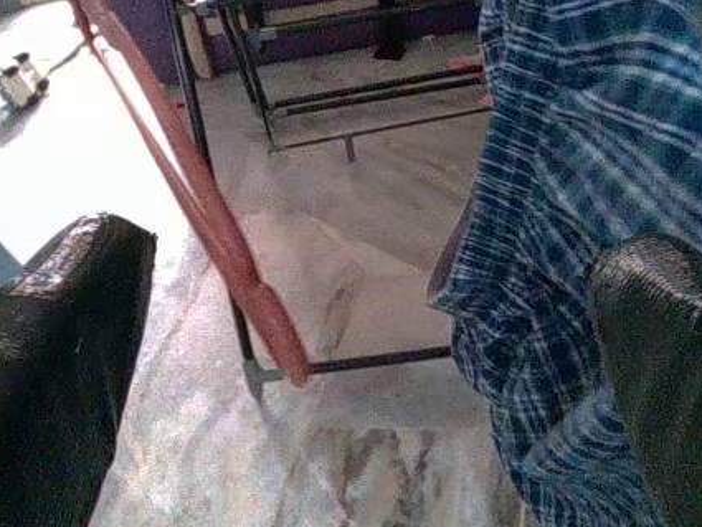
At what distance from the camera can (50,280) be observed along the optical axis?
0.074 metres

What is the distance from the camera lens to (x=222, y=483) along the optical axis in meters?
0.939

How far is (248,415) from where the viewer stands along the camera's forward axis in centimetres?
101.3

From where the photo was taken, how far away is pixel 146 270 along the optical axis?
0.318ft

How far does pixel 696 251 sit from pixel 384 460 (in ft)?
2.911

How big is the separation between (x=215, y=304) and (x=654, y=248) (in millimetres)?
1133

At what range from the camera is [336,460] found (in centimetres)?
94.5

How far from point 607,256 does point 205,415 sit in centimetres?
98.4

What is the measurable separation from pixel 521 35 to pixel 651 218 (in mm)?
100

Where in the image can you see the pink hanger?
[182,189]

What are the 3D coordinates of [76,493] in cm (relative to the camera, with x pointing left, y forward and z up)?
(3.0, 7.4, -2.5)

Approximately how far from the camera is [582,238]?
11.78 inches

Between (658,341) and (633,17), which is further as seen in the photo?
(633,17)

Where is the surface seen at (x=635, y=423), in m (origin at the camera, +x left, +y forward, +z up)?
(-0.038, 0.094, -0.022)

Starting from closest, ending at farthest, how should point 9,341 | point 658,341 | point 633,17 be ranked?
point 9,341 → point 658,341 → point 633,17

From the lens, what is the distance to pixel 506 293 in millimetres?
372

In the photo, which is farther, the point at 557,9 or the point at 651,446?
the point at 557,9

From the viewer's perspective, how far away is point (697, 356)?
7.8 centimetres
